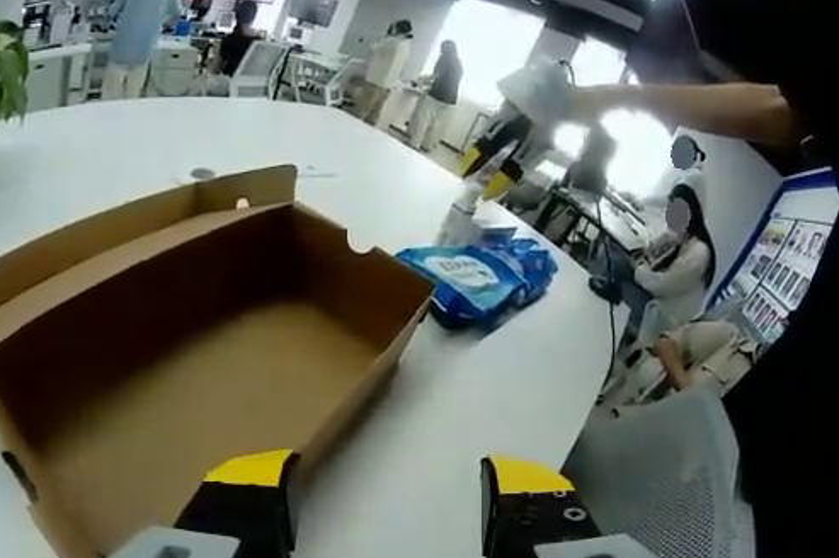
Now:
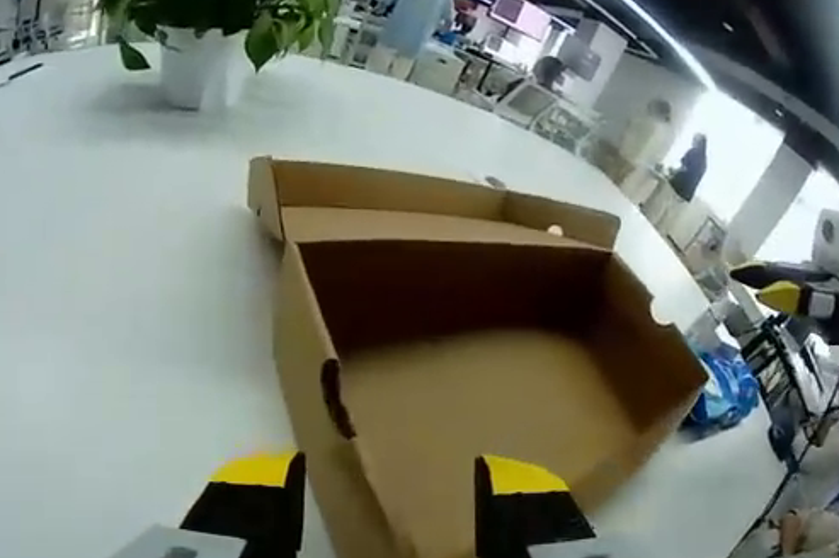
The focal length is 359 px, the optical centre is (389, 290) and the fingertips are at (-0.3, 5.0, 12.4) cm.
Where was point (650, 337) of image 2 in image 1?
[355, 269]
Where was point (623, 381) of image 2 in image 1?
[353, 319]
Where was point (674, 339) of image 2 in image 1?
[379, 260]
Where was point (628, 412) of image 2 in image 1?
[369, 349]
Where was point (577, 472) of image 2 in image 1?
[310, 433]
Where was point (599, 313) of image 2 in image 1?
[306, 265]
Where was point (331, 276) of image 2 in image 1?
[24, 363]
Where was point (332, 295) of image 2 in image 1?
[28, 380]
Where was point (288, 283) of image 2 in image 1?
out of view
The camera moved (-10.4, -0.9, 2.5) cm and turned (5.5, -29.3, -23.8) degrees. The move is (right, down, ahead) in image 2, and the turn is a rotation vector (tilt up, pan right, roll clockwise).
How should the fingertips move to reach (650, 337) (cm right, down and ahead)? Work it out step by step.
Same point in image 1: (355, 269)
Lens distortion: too large to triangulate
Depth by eye ≈ 25.3 cm
Right of the camera ≈ 23.1 cm
Down from the camera ≈ 4.2 cm
Offset = (right, down, depth) - fingertips = (23.1, 4.2, 25.3) - (-0.3, 5.0, 12.4) = (23.4, -0.8, 12.9) cm
Is that point where the fingertips would close? no
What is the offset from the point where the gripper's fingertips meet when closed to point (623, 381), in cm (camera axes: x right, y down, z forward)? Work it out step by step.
Same point in image 1: (353, 319)
Lens distortion: too large to triangulate
Depth by eye ≈ 27.5 cm
Right of the camera ≈ 21.9 cm
Down from the camera ≈ 8.5 cm
Offset = (right, down, depth) - fingertips = (21.9, 8.5, 27.5) - (-0.3, 5.0, 12.4) = (22.2, 3.5, 15.1) cm
Is that point where the fingertips would close? no
